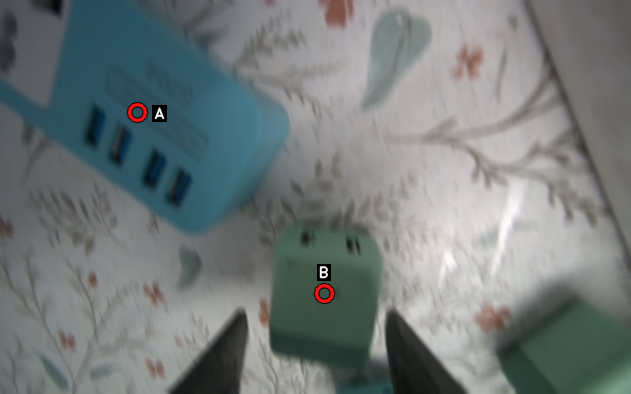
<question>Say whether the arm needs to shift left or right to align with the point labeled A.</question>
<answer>left</answer>
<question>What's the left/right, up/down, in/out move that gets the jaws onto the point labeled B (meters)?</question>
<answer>0.004 to the right, 0.023 up, 0.004 back</answer>
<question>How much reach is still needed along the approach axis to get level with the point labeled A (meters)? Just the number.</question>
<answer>0.009</answer>
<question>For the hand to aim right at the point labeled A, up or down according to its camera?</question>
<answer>up</answer>
